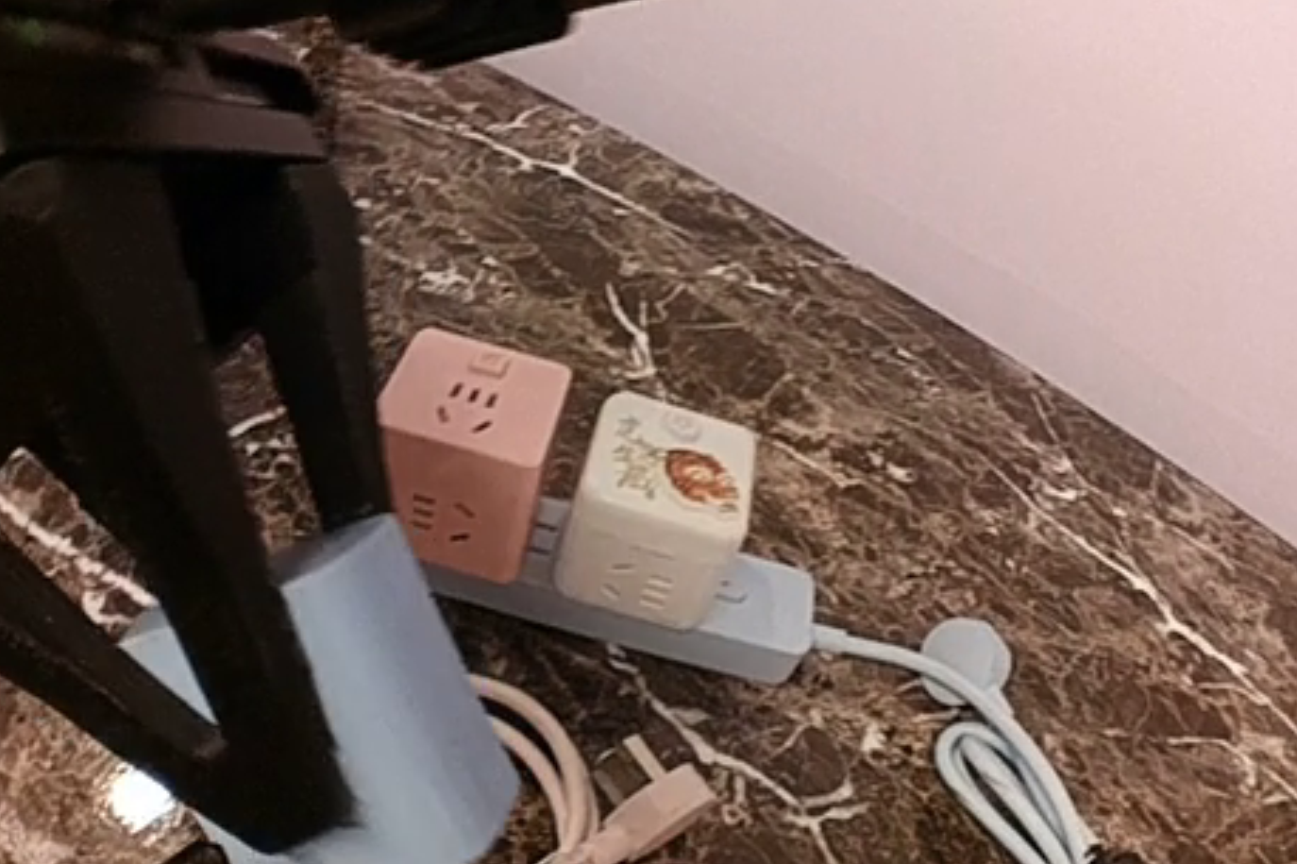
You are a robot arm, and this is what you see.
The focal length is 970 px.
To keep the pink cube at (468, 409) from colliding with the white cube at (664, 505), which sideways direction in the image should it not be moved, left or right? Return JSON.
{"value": "right"}
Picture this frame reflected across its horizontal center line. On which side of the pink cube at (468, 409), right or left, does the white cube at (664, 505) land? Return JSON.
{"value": "right"}
